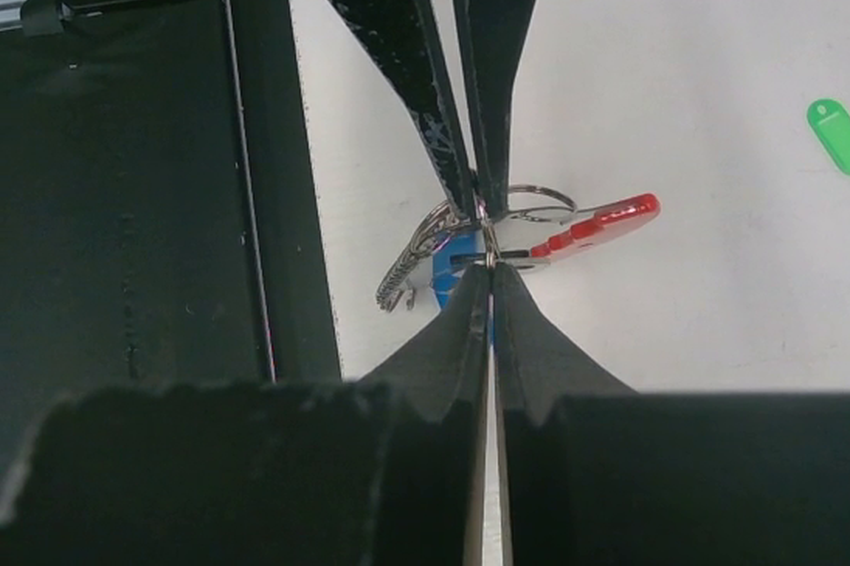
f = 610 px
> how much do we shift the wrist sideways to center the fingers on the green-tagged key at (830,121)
Approximately 0.189 m to the right.
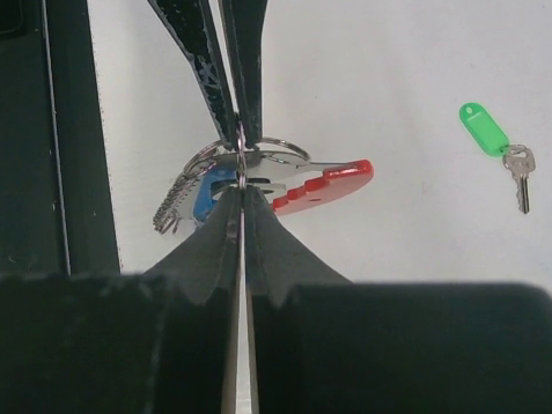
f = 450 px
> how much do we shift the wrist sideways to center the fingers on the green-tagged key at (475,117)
Approximately 0.182 m to the right.
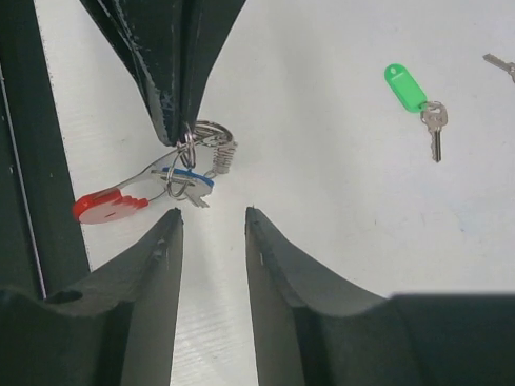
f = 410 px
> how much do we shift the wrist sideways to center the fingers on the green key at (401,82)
Approximately 0.162 m to the right.
